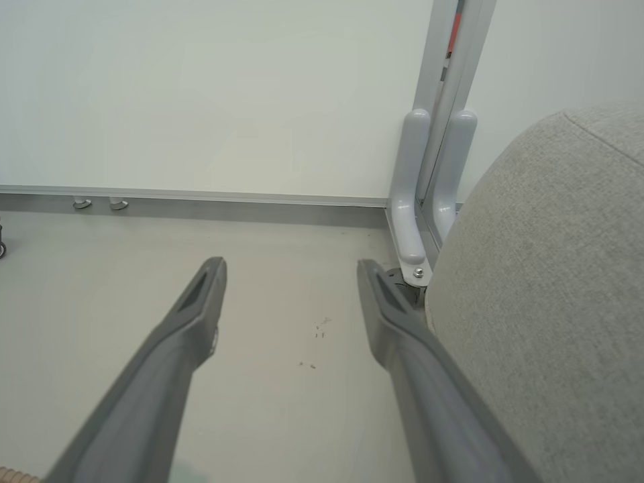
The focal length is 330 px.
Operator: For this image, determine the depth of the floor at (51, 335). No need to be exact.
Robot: 42 cm
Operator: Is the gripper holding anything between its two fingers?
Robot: No, there is nothing held between the two fingers.
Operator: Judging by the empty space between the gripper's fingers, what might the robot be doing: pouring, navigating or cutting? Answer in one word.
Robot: Navigating
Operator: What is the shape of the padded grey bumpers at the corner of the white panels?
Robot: They are bent into an L shape with rounded ends.
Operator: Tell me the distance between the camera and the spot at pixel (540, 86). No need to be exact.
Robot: 49 cm
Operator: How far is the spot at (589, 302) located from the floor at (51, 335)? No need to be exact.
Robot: 58 cm
